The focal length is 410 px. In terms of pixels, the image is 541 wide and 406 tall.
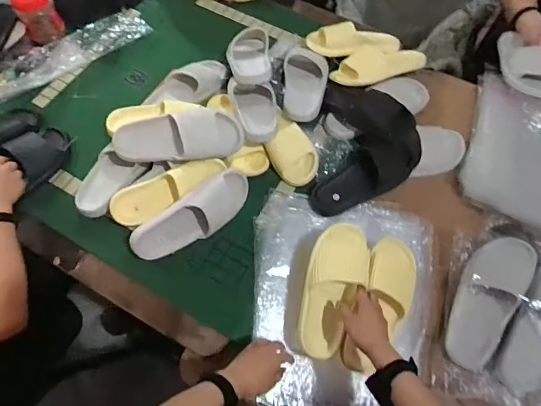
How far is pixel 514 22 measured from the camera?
1.01 metres

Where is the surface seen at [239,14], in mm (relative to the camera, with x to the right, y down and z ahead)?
(-86, -517, 1121)

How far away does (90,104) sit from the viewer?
1.01 m

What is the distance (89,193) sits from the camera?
86.5 cm

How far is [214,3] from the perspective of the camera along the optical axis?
1.14 meters

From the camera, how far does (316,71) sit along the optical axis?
0.96m

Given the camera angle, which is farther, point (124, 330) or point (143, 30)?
point (124, 330)

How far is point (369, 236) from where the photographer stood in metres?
0.87

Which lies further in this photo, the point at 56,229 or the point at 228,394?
the point at 56,229

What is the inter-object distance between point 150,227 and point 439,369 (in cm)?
59.5

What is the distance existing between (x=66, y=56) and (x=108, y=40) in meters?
0.11

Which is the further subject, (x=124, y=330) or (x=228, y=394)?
(x=124, y=330)

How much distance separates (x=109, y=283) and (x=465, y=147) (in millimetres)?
806

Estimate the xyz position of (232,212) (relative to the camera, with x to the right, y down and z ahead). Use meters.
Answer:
(-0.079, 0.019, 0.836)

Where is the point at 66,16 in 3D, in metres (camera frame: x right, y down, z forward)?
(-0.546, -0.499, 1.093)

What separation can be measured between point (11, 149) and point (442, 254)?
924mm

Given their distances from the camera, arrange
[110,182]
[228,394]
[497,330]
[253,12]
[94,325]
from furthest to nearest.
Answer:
[94,325]
[253,12]
[110,182]
[497,330]
[228,394]

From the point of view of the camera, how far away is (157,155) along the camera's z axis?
0.82 metres

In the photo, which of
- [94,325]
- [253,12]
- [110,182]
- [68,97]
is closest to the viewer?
[110,182]

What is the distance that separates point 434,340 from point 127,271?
63.0 centimetres

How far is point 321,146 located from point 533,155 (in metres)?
0.64

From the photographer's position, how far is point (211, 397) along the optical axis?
557 mm

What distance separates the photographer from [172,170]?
82.4cm
